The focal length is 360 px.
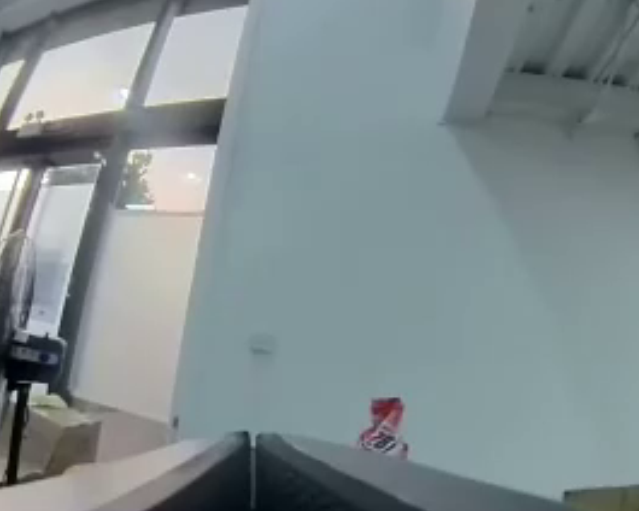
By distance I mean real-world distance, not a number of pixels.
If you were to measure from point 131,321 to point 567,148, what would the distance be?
2632 millimetres

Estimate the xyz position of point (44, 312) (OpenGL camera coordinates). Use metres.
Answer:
(-1.859, -0.402, -2.044)

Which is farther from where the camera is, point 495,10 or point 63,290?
point 63,290

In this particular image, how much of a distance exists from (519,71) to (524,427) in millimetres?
1755

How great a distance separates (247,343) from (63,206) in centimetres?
188.8

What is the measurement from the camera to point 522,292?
61.72 inches

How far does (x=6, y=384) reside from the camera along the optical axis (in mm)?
878

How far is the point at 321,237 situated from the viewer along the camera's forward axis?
1695 millimetres

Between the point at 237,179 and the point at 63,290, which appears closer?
the point at 237,179

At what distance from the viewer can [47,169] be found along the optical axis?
7.917 ft

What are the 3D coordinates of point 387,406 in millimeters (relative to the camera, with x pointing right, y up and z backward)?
(176, -375, -889)

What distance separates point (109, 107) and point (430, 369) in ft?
9.484

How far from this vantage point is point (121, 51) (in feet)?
8.851

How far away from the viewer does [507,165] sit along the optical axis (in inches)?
68.73

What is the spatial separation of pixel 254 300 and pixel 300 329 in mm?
247

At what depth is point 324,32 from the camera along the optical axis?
2081 millimetres

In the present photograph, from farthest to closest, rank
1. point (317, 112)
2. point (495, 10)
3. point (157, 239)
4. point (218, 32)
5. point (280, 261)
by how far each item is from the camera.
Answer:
1. point (218, 32)
2. point (157, 239)
3. point (317, 112)
4. point (280, 261)
5. point (495, 10)

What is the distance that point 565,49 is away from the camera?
159.6 centimetres

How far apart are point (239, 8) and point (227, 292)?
254.6cm

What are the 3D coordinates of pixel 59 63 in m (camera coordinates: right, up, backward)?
(-2.495, 1.930, -2.769)

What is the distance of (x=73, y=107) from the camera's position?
2.553m

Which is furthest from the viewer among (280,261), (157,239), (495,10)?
(157,239)
